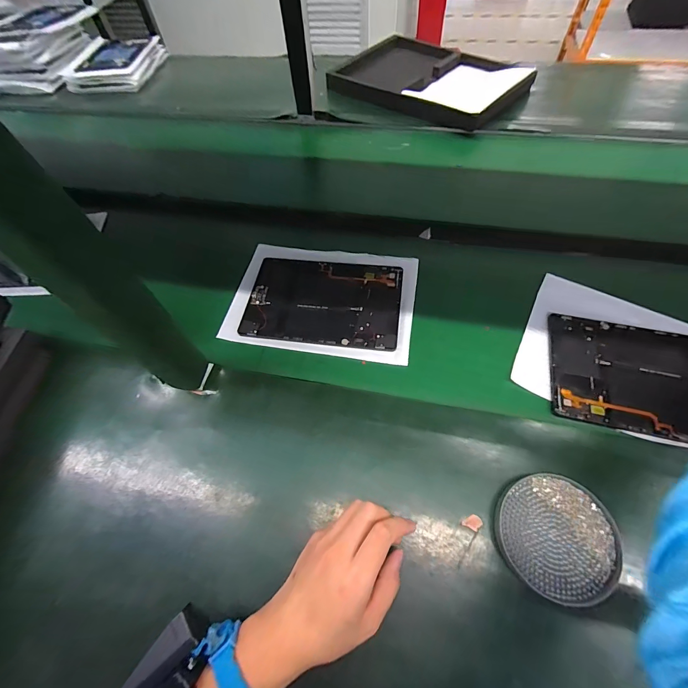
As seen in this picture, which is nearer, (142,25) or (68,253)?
(68,253)

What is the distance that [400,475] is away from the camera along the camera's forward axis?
0.397 metres

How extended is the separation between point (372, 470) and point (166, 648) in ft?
0.791

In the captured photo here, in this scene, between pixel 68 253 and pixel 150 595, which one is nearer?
pixel 68 253

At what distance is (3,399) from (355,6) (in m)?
2.455

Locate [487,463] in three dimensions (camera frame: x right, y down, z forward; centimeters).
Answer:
(16.7, 13.9, 39.1)

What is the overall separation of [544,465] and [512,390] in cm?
9.2

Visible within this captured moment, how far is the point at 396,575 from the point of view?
1.034 ft

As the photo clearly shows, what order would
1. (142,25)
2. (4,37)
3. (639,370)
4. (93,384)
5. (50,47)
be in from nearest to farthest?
(639,370), (93,384), (4,37), (50,47), (142,25)

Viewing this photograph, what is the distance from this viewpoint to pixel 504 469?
388mm

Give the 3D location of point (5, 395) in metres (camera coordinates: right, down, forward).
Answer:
(-0.460, 0.070, 0.457)

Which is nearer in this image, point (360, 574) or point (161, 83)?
point (360, 574)

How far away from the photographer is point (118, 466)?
430 mm

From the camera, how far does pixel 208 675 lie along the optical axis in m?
0.280

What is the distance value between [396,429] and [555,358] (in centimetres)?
23.9

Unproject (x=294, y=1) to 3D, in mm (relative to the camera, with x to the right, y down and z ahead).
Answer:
(-89, -612, 600)

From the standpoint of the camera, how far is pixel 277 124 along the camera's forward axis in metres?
0.749

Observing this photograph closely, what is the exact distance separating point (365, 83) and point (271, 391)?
0.781 m

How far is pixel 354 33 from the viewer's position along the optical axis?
1943 mm

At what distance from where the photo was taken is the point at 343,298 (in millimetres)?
523

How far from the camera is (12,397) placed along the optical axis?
1.519 feet

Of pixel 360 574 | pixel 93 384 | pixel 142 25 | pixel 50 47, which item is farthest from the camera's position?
pixel 142 25

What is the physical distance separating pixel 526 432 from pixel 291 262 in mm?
419
